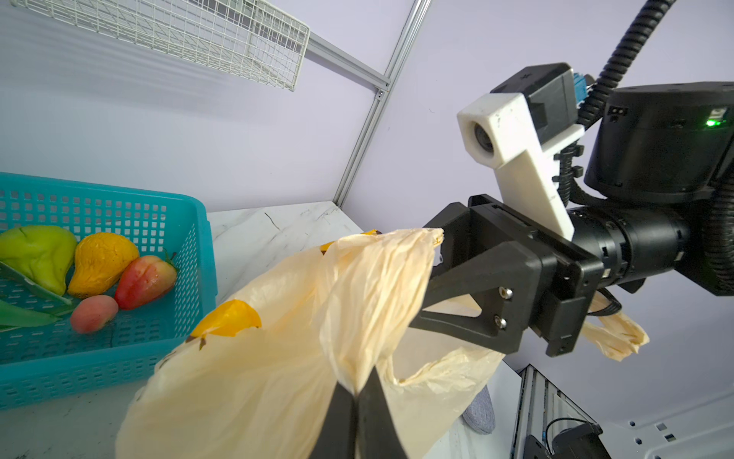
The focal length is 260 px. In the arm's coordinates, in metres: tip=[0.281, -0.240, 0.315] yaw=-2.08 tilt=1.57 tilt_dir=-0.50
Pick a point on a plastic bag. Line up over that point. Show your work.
Plastic bag: pixel (617, 338)
Where the gripper would land: (358, 375)
Gap right in the picture ≈ 0.192 m
Gap up in the picture ≈ 0.066 m
Picture right, in the arm's axes = (cos(yaw), sin(yaw)) = (cos(-2.08), sin(-2.08)) = (-0.487, -0.873)
Picture up, in the arm's axes = (-sin(yaw), cos(yaw)) = (0.873, -0.487)
Move = gap right × picture right + gap up × picture up = 0.192 × (-0.487, -0.873) + 0.066 × (0.873, -0.487) = (-0.036, -0.200) m
Goal = tip + move = (0.281, -0.240) + (-0.036, -0.200) = (0.245, -0.440) m
Distance to move = √((-0.036)² + (-0.200)²) = 0.203 m
Lined up before the move (within 0.02 m)? 0.203 ≥ 0.02, so no
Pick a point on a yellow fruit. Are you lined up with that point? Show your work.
Yellow fruit: pixel (105, 252)
Where the gripper would land: (358, 375)
Gap right in the picture ≈ -0.270 m
Gap up in the picture ≈ 0.233 m
Picture right, in the arm's axes = (cos(yaw), sin(yaw)) = (cos(-2.08), sin(-2.08)) = (-0.487, -0.873)
Picture up, in the arm's axes = (-sin(yaw), cos(yaw)) = (0.873, -0.487)
Move = gap right × picture right + gap up × picture up = -0.270 × (-0.487, -0.873) + 0.233 × (0.873, -0.487) = (0.335, 0.122) m
Goal = tip + move = (0.281, -0.240) + (0.335, 0.122) = (0.616, -0.118) m
Distance to move = √(0.335² + 0.122²) = 0.357 m
Lined up (within 0.02 m)? 0.357 ≥ 0.02, so no
